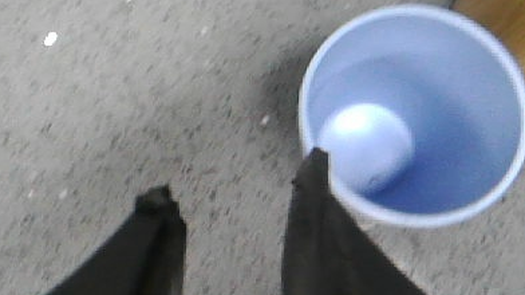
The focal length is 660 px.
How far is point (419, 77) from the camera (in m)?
0.28
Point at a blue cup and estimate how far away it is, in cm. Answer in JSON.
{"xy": [415, 99], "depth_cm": 29.4}
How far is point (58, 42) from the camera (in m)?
0.35
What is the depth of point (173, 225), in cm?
10.9
